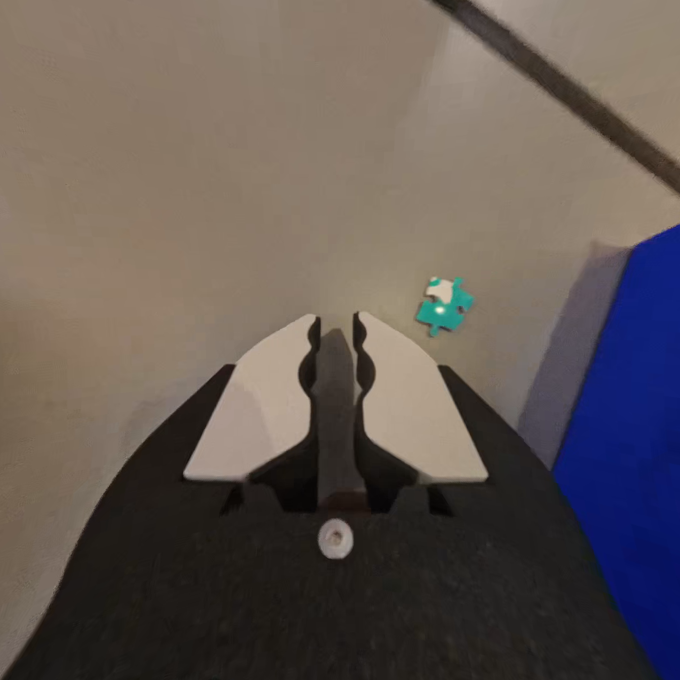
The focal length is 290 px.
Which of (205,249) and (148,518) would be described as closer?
(148,518)

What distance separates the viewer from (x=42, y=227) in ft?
0.494

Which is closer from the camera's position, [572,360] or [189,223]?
[189,223]

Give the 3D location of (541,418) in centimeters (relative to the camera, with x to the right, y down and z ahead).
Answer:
(12.1, 4.7, 17.6)

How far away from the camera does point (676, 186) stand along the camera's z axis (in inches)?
8.14

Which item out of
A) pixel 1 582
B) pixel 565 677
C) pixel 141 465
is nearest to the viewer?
pixel 565 677

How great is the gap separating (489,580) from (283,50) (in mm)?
263

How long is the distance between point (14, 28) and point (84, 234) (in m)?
0.127

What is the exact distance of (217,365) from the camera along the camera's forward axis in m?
0.155

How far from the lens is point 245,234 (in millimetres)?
164

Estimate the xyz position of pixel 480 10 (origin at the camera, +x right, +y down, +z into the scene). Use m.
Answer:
(0.098, -0.230, 0.200)

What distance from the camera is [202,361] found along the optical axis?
154 mm

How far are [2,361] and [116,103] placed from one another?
0.151 meters

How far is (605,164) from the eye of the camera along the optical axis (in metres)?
0.201

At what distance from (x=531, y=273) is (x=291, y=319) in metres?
0.154

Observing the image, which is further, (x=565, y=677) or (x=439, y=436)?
(x=439, y=436)

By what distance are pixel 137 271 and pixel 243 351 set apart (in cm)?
7.0

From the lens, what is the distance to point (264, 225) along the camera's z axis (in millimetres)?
167

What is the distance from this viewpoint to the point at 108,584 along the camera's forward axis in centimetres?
4.7

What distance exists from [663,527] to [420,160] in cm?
21.0

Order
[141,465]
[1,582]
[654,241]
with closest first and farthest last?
[141,465] < [1,582] < [654,241]

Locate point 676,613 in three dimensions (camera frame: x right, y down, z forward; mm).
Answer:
(108, 88, 94)

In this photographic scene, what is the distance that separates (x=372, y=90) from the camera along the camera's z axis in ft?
0.604
